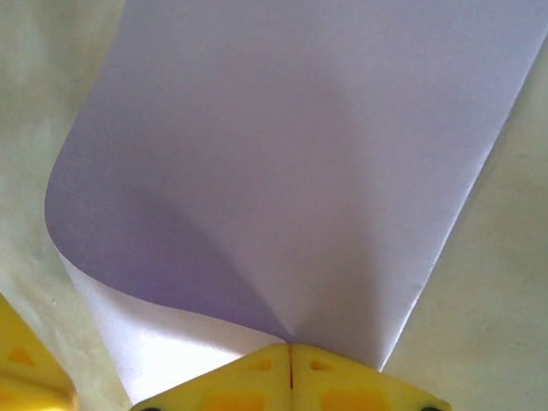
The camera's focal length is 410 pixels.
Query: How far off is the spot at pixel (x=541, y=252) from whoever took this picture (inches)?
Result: Approximately 2.5 inches
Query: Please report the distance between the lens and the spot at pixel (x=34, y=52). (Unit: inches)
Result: Approximately 5.5 inches
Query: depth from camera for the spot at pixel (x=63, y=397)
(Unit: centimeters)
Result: Approximately 8.1 centimeters
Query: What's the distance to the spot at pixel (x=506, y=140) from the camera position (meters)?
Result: Approximately 0.066 meters
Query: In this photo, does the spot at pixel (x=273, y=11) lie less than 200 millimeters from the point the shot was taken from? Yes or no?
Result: Yes
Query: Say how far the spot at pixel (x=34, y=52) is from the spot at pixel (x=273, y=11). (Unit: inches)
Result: Approximately 3.8 inches
